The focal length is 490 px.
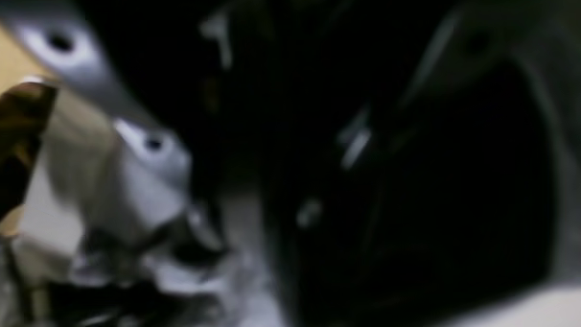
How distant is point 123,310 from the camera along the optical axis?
37.3 centimetres

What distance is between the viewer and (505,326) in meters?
0.304

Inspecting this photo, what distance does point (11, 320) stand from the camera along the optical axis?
331mm

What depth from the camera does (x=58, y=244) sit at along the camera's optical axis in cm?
43.5

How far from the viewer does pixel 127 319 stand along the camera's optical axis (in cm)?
37.2

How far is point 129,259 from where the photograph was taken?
0.382m

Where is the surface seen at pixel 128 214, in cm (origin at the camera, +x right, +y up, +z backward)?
(-12.7, -4.0, -37.6)

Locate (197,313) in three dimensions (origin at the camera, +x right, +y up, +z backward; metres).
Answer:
(-0.071, -0.115, -0.367)

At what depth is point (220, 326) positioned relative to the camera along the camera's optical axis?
0.366 meters

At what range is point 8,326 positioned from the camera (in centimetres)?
32.9

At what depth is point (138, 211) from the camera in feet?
1.216
